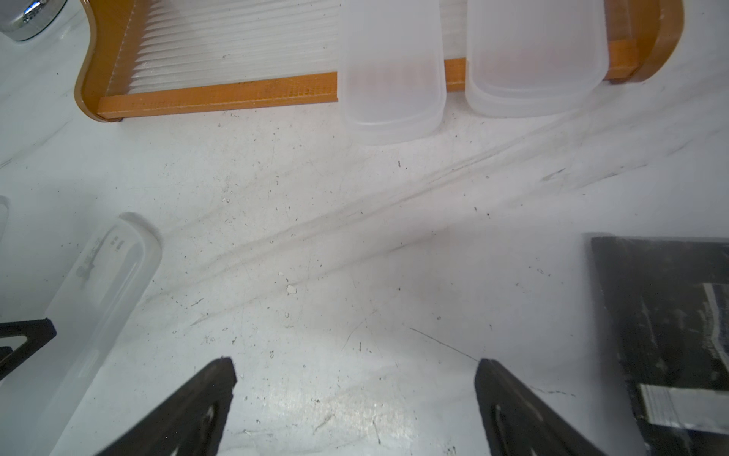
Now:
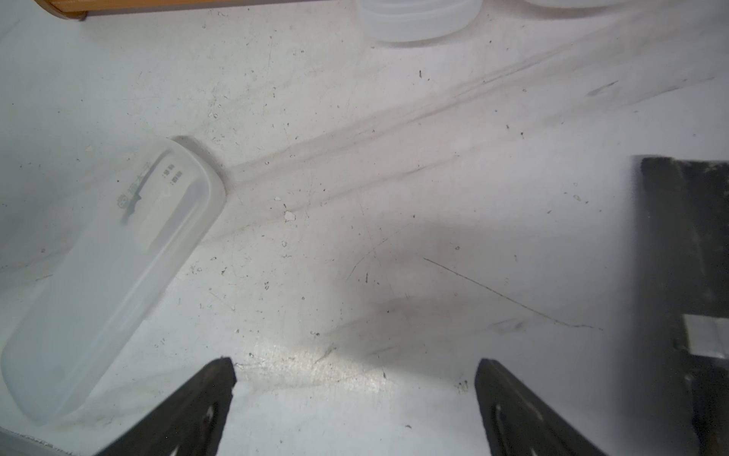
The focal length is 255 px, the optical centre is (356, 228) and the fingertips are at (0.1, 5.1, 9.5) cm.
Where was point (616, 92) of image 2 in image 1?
[565, 177]
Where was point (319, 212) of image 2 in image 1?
[316, 285]
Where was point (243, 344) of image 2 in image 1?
[251, 411]
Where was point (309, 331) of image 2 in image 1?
[310, 398]
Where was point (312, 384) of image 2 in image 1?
[313, 450]
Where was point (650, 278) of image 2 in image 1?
[612, 346]
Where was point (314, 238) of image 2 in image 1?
[313, 310]
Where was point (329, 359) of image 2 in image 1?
[328, 426]
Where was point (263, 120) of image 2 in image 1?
[268, 204]
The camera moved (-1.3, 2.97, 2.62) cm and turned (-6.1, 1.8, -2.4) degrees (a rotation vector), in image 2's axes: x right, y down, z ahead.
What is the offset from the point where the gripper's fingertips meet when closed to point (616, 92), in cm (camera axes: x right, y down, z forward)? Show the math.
Same point in image 1: (565, 177)
Lens distortion: small
Without the rotation = (565, 177) rotated by (6.1, -1.8, 2.4) degrees = (559, 158)
Parallax in y = 158 - 92 = 66 px
Pixels from centre = 158 - 228 = -70 px
Depth = (focal length * move down - pixels from centre * move ahead) / parallax = (255 * 2.97 - (-70) * 2.62) / 66 = (757.35 - (-183.4)) / 66 = 940.75 / 66 = 14.3 cm
Right of the camera ~ 14.6 cm
Down from the camera ~ -7.2 cm
From the fingertips = (right, down, depth) - fingertips = (14.6, -7.2, 14.3) - (0.1, 5.1, 9.5) = (14.5, -12.3, 4.8) cm
Would the fingertips close on that exact spot? no
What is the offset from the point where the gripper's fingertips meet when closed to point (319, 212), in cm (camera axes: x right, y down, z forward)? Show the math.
Same point in image 1: (316, 285)
Lens distortion: small, but non-square pixels can throw off triangulation
Depth by eye ~ 17.6 cm
Right of the camera = (x - centre x) * depth / focal length = (319 - 356) * 17.6 / 255 = -2.6 cm
Down from the camera = (y - centre y) * depth / focal length = (212 - 228) * 17.6 / 255 = -1.1 cm
From the fingertips = (right, down, depth) - fingertips = (-2.6, -1.1, 17.6) - (0.1, 5.1, 9.5) = (-2.7, -6.2, 8.1) cm
Would the fingertips close on that exact spot? no
